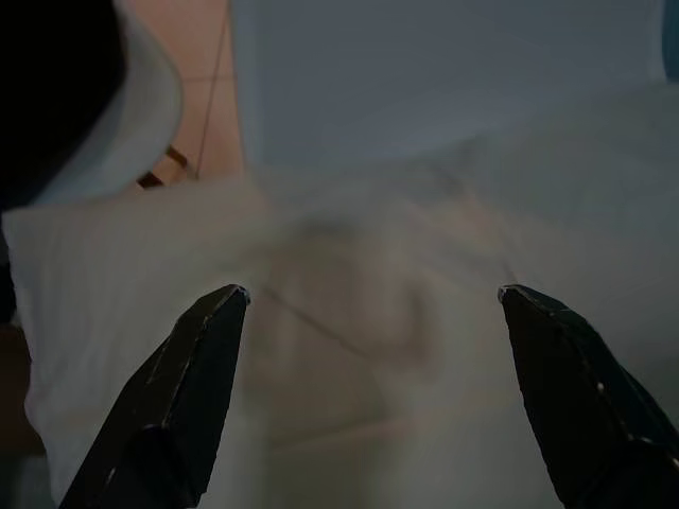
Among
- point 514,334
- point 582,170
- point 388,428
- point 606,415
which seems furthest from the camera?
point 582,170

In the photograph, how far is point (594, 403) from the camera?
72 mm

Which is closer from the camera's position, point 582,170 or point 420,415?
point 420,415

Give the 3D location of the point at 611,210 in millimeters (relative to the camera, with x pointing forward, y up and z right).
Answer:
(286, 31, 178)

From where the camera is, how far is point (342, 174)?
0.309m

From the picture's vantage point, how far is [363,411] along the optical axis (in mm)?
230

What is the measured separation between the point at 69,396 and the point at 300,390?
0.461 ft

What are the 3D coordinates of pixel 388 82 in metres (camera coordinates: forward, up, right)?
(0.340, 0.138, 0.036)

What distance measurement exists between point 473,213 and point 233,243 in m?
0.154

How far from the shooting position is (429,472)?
8.66 inches

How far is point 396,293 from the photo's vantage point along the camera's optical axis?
0.839 feet

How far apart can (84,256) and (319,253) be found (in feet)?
0.514

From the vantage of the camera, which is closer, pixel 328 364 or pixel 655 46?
pixel 328 364

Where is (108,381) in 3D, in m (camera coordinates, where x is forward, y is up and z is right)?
(0.250, -0.071, -0.135)

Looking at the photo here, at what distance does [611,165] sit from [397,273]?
0.595 ft

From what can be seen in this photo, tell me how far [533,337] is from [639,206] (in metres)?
0.253

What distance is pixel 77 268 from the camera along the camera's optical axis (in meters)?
0.281

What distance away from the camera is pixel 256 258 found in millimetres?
268

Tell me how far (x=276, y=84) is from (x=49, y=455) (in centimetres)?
27.4

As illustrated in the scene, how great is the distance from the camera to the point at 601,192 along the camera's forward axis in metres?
0.295

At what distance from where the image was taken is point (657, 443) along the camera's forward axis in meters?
0.063

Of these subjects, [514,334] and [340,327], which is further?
[340,327]

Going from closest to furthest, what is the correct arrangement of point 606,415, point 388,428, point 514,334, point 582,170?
1. point 606,415
2. point 514,334
3. point 388,428
4. point 582,170
